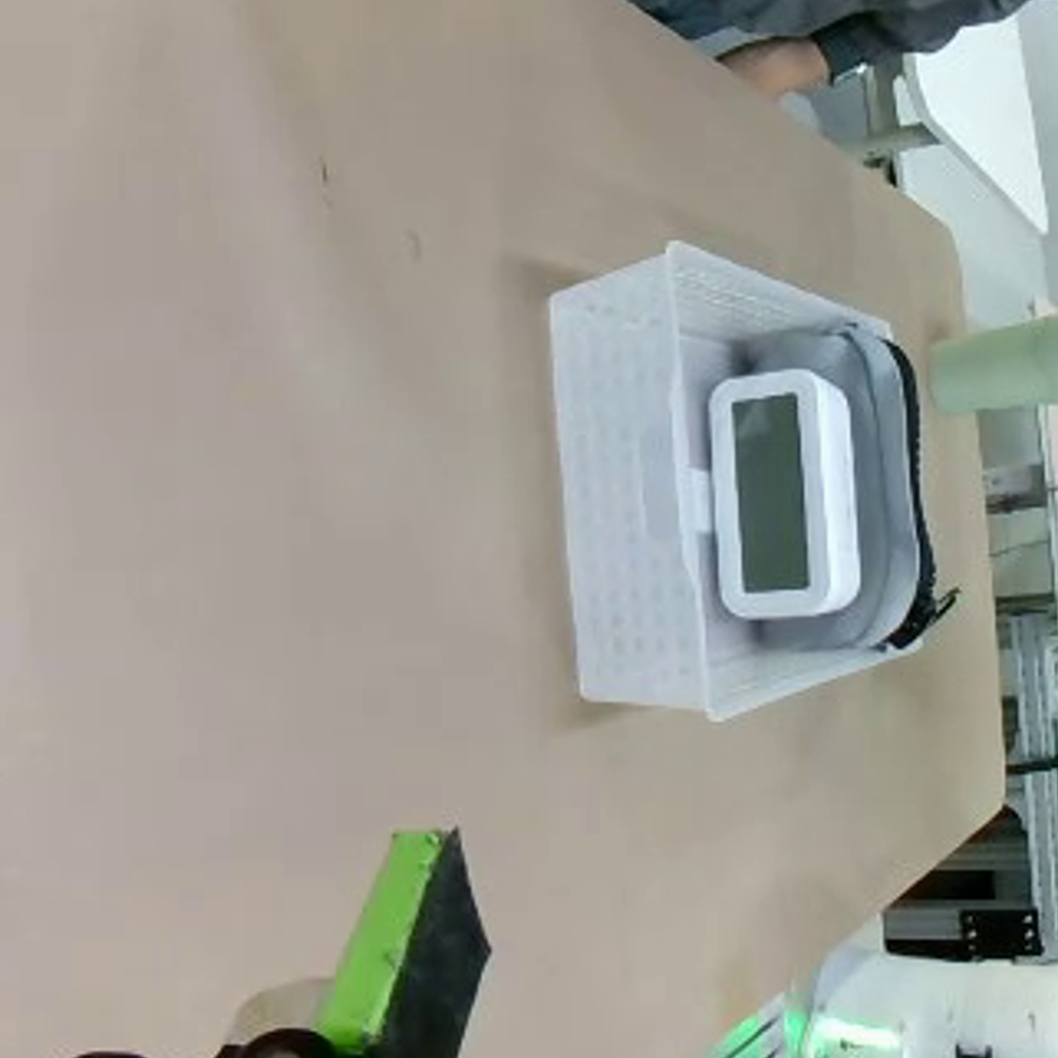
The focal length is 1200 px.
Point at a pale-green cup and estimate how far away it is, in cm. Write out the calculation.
Position in the image: (1053, 357)
Edge pixels: (1019, 324), (1026, 403)
Apparent size = sqrt((1026 - 1019)**2 + (403 - 324)**2) = 79 px
Actual size ~ 7.0 cm
Distance = focal length * actual size / apparent size = 1200 * 7.0 / 79 = 106.3 cm
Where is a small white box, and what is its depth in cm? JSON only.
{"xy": [650, 334], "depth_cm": 52.3}
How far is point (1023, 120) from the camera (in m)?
1.739
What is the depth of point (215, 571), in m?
0.377
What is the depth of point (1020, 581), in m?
2.173
